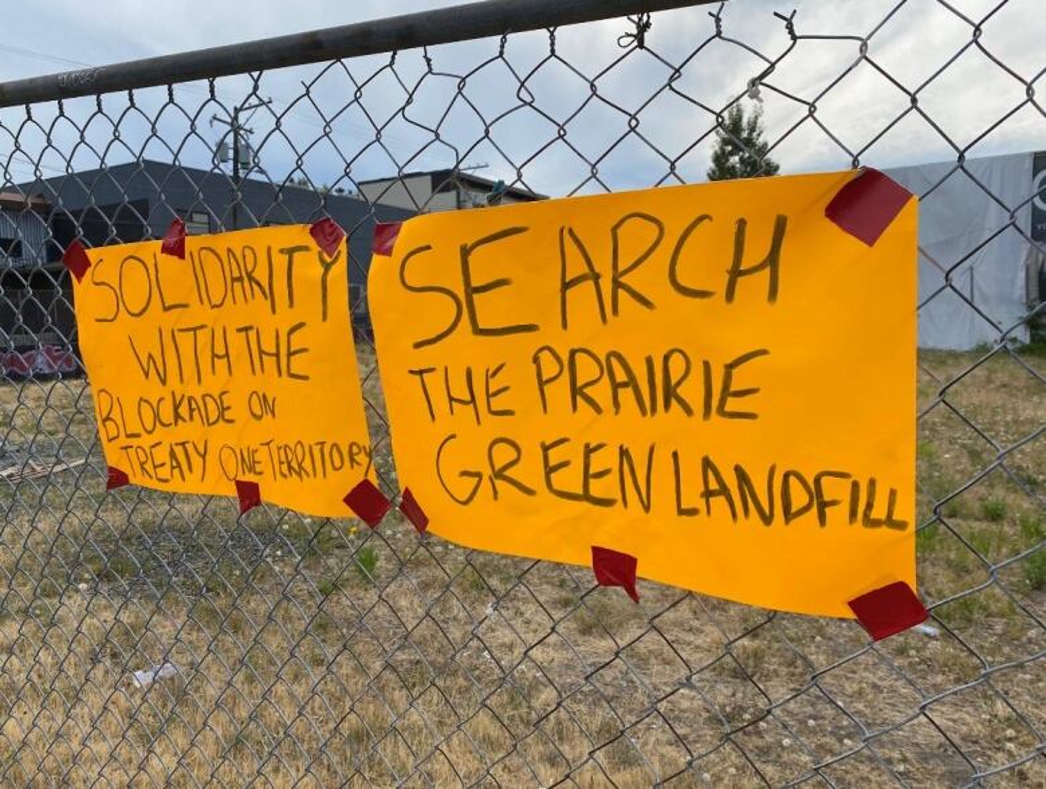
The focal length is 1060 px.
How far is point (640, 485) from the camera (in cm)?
94.5
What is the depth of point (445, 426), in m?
1.038
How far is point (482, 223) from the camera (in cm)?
99.3
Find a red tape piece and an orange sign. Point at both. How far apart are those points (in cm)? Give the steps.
Red tape piece: pixel (868, 205), depth ≈ 83.8 cm
Orange sign: pixel (663, 387), depth ≈ 92.4 cm
Difference across the image ≈ 20.8 cm
Depth difference = 92.4 - 83.8 = 8.6 cm
Total distance = sqrt(difference across the image^2 + depth difference^2) = sqrt(20.8^2 + 8.6^2) = 22.5 cm
